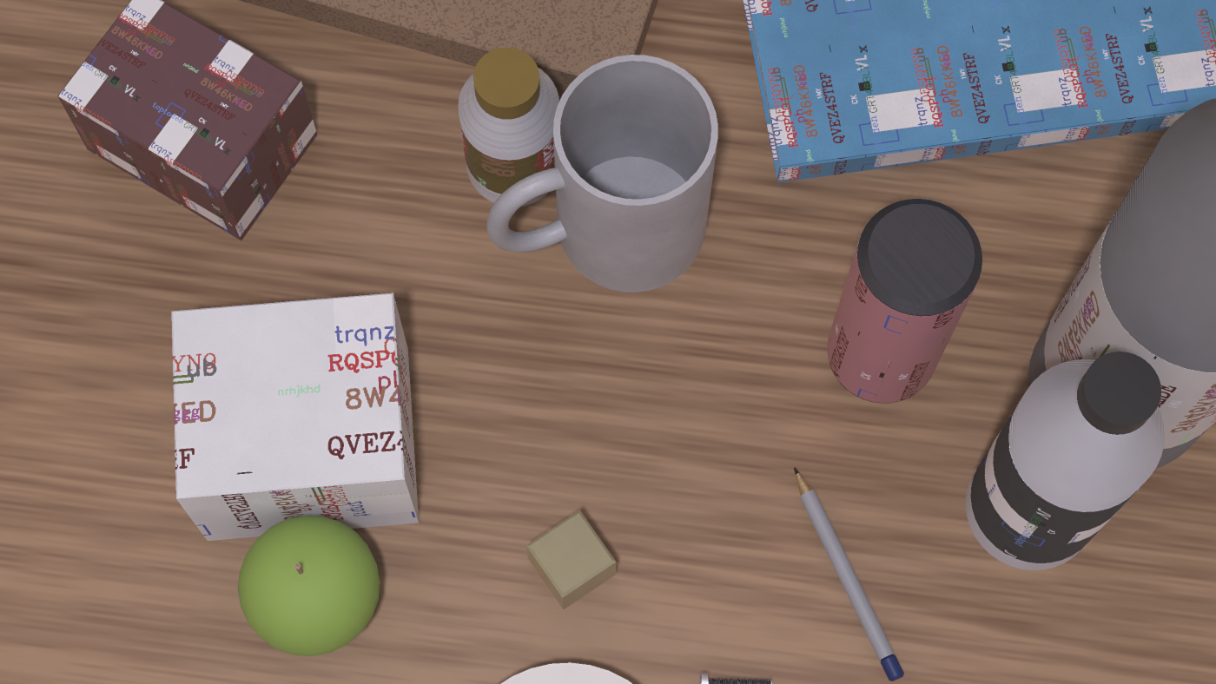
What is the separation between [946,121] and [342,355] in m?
0.32

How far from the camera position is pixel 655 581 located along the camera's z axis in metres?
0.99

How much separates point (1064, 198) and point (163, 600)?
0.47 m

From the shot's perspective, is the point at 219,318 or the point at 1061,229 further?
the point at 1061,229

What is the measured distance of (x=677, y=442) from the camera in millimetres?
1015

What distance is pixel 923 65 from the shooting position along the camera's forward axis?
105.9cm

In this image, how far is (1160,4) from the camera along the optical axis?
1.07 meters

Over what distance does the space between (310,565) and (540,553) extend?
0.10 m

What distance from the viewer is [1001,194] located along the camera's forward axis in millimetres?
1057

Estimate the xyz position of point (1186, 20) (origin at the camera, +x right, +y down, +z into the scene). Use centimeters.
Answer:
(28.9, -16.0, 106.7)

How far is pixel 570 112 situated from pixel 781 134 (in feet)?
0.42

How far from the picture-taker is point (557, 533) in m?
0.97

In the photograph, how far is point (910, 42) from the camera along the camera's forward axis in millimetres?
1062

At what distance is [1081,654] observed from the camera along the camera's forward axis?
0.98m

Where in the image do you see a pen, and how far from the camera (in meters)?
[849,580], 0.986 meters

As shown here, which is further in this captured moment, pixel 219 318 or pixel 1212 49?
pixel 1212 49

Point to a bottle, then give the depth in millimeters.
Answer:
(507, 121), 978 millimeters

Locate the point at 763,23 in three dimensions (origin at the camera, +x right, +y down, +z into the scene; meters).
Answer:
(0.078, -0.159, 1.066)
